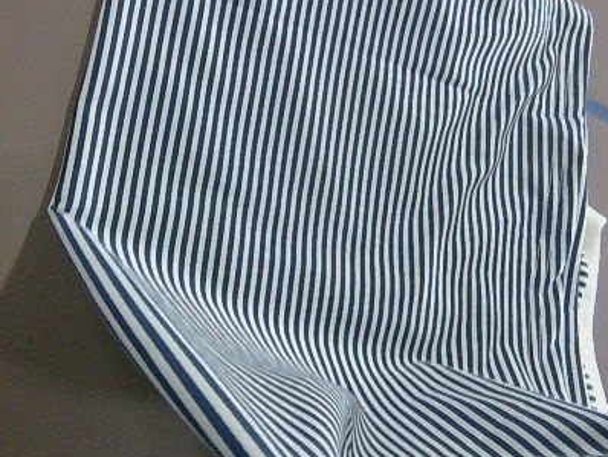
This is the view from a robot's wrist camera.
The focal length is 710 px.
Input: is the surface at 127,393 closer than 200 millimetres to the camera
(a) Yes
(b) No
Output: b
Input: What's the depth to the surface at 404,98?
(a) 238 millimetres
(b) 1339 millimetres
(c) 753 millimetres
(d) 424 millimetres
Output: d
Input: How far does the camera sit from the surface at 272,162?
(a) 791 millimetres
(b) 187 millimetres
(c) 384 millimetres
Output: c
Input: Which of these is closer to the viewer: the surface at 5,199 or the surface at 431,107?
(a) the surface at 5,199
(b) the surface at 431,107
Output: a
Input: For this image, is the surface at 316,158 less than 890 millimetres away from the camera?
(a) No
(b) Yes
Output: b
Input: Give me the range from the camera to the surface at 156,433.
(a) 127 millimetres
(b) 254 millimetres
(c) 180 millimetres
(d) 359 millimetres
Output: d
Input: How much distance lies between the surface at 272,162 and the surface at 404,98, point to point?
(a) 96 millimetres
(b) 47 millimetres
Output: a
